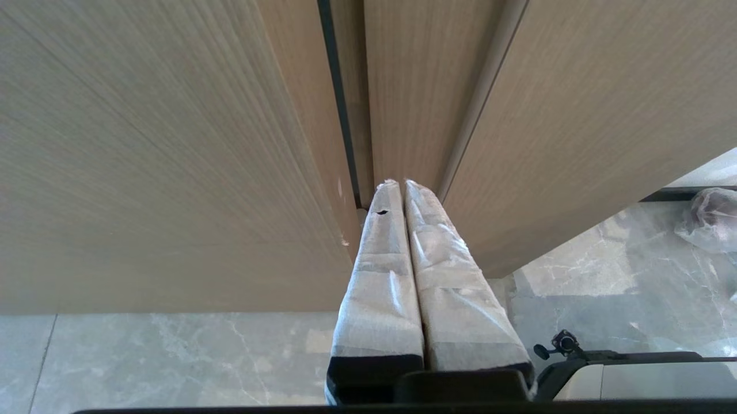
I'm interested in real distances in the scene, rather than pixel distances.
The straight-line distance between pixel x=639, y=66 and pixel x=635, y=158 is 0.11 m.
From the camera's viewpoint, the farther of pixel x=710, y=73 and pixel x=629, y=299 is pixel x=629, y=299.
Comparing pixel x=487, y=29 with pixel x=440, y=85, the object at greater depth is pixel x=440, y=85.
